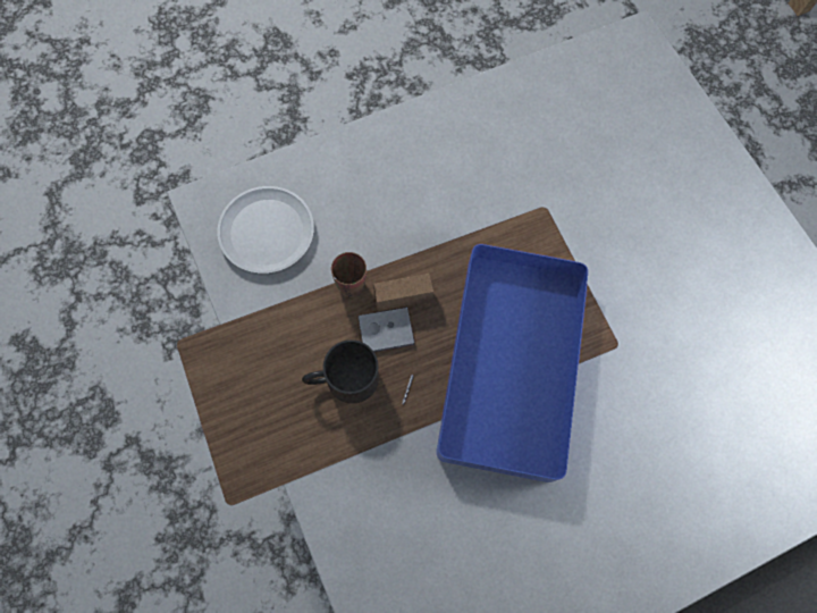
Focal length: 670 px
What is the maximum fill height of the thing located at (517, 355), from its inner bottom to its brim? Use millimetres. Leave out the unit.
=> 52
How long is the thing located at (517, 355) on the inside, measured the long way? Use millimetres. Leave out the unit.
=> 356
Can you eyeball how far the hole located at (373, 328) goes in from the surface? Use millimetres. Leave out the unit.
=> 5
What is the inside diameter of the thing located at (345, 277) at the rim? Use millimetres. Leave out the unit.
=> 55
